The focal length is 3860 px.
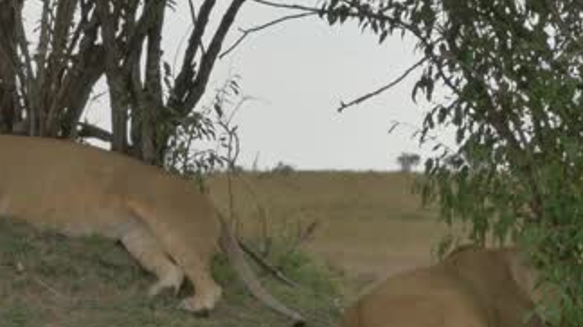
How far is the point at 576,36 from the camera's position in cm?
1813

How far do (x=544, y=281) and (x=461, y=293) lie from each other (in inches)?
16.7

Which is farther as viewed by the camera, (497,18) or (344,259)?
(344,259)

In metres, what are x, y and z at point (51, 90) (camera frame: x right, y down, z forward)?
(-1.50, -0.45, 24.05)

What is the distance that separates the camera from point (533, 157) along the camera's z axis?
60.6ft

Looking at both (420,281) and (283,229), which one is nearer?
(420,281)

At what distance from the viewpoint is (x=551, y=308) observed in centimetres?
1788

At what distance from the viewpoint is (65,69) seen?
24.1 meters

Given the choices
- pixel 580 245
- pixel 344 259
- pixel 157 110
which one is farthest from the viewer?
pixel 344 259

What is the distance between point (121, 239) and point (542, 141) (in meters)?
2.75

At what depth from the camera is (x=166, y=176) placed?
20.0m

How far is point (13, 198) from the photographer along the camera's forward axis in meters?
20.1

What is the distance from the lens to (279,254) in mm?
24665

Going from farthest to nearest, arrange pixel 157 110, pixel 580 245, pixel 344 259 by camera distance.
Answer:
pixel 344 259, pixel 157 110, pixel 580 245

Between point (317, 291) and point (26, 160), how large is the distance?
157 inches

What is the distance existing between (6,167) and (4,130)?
15.2 ft

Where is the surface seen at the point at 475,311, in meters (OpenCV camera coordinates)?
(0.86, 0.69, 17.95)

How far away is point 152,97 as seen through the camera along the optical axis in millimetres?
23321

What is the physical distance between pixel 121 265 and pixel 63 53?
4.23 m

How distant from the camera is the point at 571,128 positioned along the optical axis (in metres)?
18.3

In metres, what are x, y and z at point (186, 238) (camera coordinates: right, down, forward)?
(-0.54, 0.38, 19.71)

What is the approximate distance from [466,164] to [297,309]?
96.2 inches
